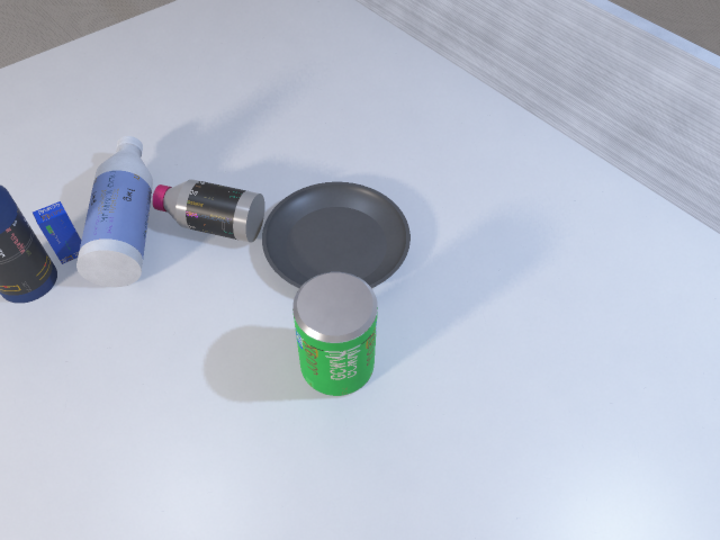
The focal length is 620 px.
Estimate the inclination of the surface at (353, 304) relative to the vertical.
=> about 90 degrees
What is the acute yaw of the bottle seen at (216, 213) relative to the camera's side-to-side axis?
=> about 15 degrees
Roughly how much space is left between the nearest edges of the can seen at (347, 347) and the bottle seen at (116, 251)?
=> about 194 millimetres
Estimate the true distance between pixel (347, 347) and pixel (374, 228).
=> about 234 millimetres
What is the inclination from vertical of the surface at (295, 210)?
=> about 58 degrees
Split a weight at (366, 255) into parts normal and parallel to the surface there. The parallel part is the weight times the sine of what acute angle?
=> about 0 degrees
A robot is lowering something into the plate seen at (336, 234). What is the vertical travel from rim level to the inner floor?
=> about 16 millimetres
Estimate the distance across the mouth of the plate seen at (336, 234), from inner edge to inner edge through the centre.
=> about 159 millimetres
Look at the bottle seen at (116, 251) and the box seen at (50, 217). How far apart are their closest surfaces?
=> about 8 millimetres
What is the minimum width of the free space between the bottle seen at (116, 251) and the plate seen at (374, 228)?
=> about 127 millimetres
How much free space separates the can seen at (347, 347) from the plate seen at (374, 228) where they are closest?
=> about 34 millimetres
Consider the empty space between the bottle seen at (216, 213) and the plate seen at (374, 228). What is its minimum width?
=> about 9 millimetres
